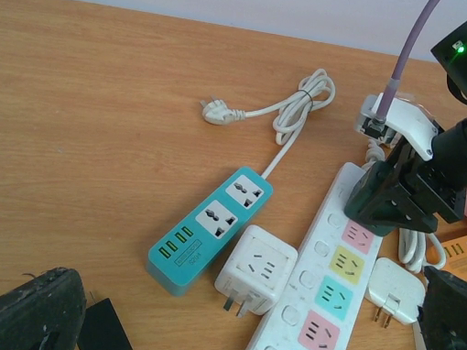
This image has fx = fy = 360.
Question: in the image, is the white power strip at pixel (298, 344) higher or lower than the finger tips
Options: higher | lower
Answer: lower

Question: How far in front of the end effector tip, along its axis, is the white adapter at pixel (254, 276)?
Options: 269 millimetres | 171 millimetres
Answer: 171 millimetres

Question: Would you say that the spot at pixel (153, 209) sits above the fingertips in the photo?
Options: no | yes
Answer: yes

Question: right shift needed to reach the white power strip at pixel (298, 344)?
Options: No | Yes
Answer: Yes

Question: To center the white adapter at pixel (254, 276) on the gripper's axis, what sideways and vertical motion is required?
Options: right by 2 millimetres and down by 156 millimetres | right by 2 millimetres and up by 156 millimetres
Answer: right by 2 millimetres and down by 156 millimetres

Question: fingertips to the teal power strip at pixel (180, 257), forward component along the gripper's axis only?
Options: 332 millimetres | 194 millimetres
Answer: 194 millimetres

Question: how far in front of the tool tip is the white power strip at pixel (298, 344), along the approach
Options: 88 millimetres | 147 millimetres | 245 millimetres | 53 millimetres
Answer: 147 millimetres

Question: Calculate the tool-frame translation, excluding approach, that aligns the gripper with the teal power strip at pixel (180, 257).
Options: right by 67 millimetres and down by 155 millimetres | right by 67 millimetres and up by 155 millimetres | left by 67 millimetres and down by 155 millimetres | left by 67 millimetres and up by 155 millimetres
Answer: left by 67 millimetres and down by 155 millimetres

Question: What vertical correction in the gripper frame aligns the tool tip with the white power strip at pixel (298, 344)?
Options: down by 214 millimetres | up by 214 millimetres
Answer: down by 214 millimetres

